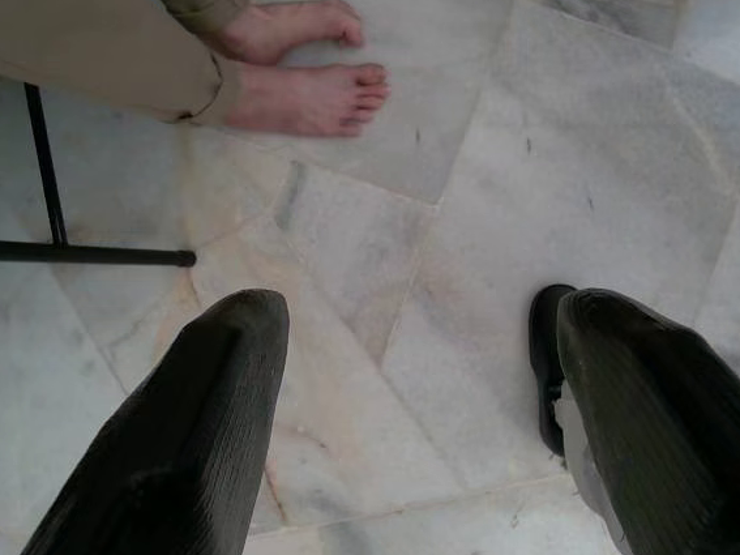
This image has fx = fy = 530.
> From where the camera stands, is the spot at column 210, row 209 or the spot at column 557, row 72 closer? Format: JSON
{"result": "spot at column 557, row 72"}
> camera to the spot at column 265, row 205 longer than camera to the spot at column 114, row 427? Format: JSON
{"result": true}
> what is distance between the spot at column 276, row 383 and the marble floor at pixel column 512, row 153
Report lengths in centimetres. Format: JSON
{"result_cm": 60.3}
